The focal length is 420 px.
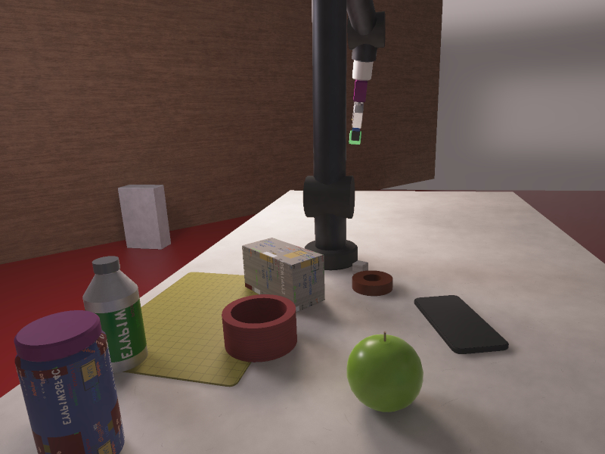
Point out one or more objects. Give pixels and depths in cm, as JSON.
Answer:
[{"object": "cube", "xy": [359, 266], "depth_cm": 79.5}, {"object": "box", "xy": [284, 272], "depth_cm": 65.5}, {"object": "bottle", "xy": [117, 313], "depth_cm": 50.5}]

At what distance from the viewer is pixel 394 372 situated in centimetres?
40.8

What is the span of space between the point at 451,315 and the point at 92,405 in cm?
47.8

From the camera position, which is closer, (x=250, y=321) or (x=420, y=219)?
(x=250, y=321)

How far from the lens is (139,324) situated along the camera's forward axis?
53.3 centimetres

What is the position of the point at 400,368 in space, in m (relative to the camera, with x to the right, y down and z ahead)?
(0.096, 0.139, 0.411)

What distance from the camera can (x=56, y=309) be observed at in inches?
85.63

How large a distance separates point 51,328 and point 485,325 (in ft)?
1.73

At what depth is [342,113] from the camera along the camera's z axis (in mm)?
797

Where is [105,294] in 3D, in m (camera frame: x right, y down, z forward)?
(-0.235, 0.081, 0.499)

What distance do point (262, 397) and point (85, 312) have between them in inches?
8.25

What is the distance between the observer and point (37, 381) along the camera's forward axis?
1.099 ft

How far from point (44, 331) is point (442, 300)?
54.5 centimetres

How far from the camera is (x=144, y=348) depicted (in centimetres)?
54.4

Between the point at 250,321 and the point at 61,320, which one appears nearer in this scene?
the point at 61,320

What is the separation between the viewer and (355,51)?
1.11 m

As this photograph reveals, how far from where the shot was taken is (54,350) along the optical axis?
13.13 inches

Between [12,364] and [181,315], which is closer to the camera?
[181,315]
